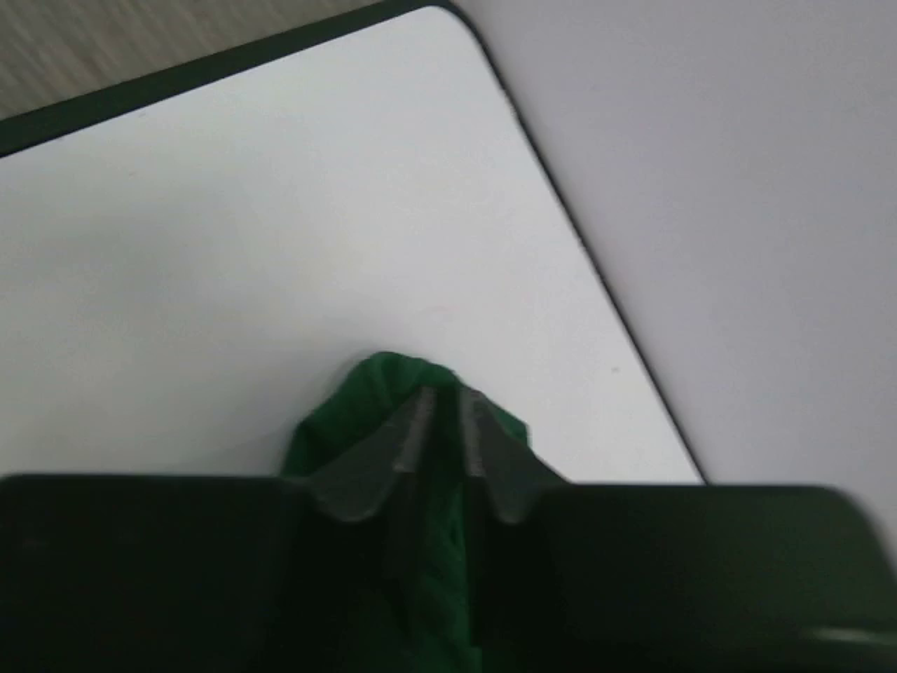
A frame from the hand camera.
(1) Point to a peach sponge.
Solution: not visible
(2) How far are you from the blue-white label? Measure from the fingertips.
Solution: not found
